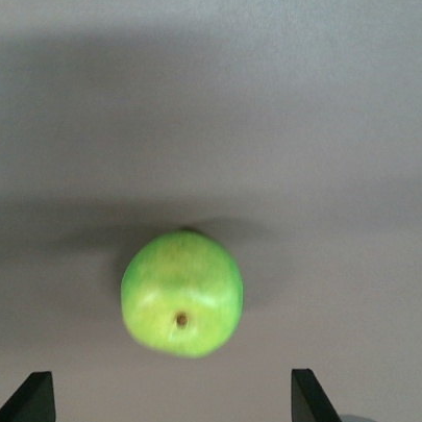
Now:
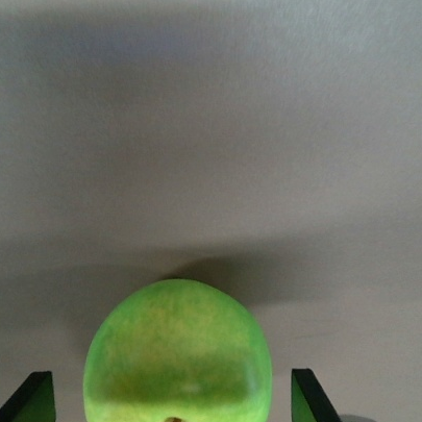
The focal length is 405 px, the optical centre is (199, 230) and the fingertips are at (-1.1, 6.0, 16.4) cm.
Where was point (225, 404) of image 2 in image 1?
[213, 299]
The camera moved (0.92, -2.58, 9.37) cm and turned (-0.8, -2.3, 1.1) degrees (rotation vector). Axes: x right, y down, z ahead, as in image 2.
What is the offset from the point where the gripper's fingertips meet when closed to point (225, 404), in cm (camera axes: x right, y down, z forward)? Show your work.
Same point in image 1: (213, 299)
Lens distortion: small
With the camera's turn undone = (213, 299) rotated by (0.8, 2.3, -1.1) degrees = (231, 293)
Parallax in y = 293 - 404 = -111 px
Pixels from centre = 293 - 230 = 63 px
Depth = (focal length * move down - pixels from centre * move ahead) / parallax = (405 * (-2.58) - 63 * 9.37) / (-111) = (-1044.9 - 590.31) / (-111) = -1635.21 / (-111) = 14.7 cm
Right of the camera = (x - centre x) * depth / focal length = (225 - 199) * 14.7 / 405 = 0.9 cm
Down from the camera = (y - centre y) * depth / focal length = (404 - 230) * 14.7 / 405 = 6.3 cm
From the fingertips = (right, down, depth) - fingertips = (0.9, 6.3, 14.7) - (-1.1, 6.0, 16.4) = (2.0, 0.3, -1.7) cm
Would closing now pinch that exact spot? maybe
